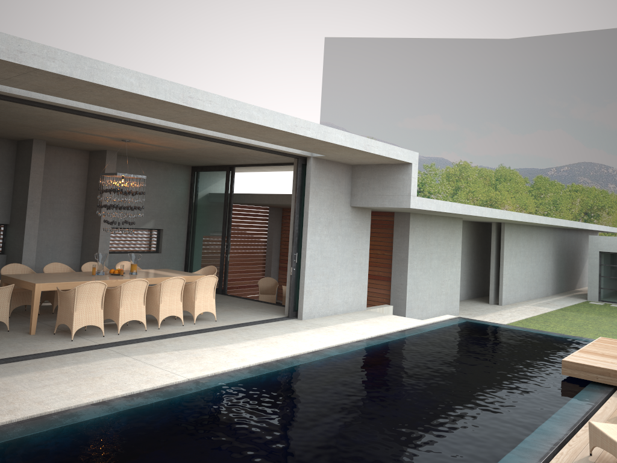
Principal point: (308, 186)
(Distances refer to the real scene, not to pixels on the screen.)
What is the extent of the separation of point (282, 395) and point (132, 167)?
8.61 metres

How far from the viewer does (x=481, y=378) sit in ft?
23.3

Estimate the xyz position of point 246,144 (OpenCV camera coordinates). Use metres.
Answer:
(-1.12, -0.76, 9.58)

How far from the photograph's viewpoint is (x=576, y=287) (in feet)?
89.8

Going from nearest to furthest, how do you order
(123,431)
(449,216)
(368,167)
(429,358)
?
1. (123,431)
2. (429,358)
3. (368,167)
4. (449,216)

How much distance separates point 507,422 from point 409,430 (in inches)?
45.2

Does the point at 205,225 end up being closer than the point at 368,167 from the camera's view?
No

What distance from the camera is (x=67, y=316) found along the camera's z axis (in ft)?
25.8

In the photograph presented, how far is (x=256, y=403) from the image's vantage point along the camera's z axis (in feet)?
18.5

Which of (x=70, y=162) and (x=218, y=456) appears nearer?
(x=218, y=456)

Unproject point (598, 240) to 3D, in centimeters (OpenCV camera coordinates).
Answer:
(1233, 230, 2267)

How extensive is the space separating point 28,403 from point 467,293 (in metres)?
17.6

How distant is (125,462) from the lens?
4.14m

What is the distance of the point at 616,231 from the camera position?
90.7 ft

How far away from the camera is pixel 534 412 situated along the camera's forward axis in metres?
5.88

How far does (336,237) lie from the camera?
11417 millimetres

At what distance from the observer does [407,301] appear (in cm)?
1381

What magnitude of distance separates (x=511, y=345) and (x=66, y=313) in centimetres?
733

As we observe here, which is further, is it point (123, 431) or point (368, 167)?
point (368, 167)

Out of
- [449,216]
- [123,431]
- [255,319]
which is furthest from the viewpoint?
[449,216]

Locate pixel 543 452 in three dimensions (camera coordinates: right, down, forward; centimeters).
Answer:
(212, 239, 480)

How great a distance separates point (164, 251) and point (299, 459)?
33.1 feet

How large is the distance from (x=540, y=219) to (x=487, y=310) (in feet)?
11.4
